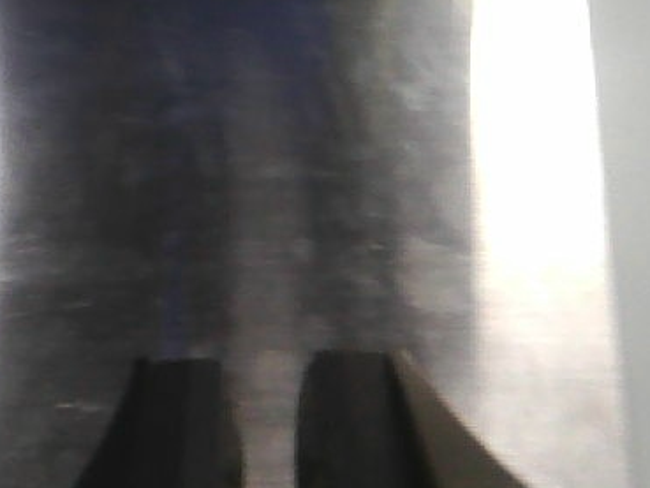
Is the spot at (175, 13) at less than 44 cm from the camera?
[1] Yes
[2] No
[1]
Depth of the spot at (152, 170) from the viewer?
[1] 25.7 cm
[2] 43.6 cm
[1]
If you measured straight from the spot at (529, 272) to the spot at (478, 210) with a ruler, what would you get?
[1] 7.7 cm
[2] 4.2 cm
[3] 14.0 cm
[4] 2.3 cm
[4]
